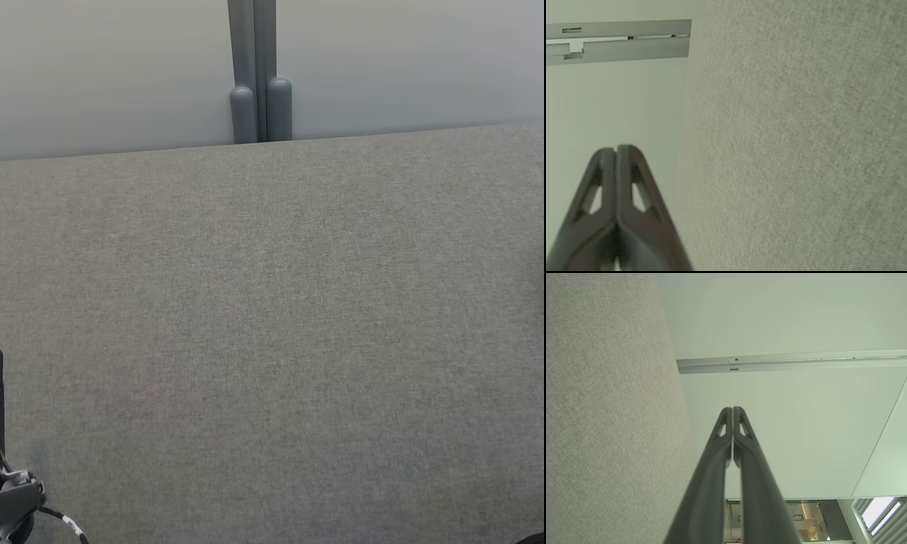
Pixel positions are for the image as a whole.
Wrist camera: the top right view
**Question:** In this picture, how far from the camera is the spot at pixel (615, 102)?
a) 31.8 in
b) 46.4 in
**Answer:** a

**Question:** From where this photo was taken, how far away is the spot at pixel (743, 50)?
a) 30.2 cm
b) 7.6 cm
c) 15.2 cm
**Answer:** a

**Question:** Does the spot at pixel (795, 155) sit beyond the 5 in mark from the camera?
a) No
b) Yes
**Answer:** b

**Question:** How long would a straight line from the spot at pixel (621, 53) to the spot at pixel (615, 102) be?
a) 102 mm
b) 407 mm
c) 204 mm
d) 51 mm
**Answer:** a

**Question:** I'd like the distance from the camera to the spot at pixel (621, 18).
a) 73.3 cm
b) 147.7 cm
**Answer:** a

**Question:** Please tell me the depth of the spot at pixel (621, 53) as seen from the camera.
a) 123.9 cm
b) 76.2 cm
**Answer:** b

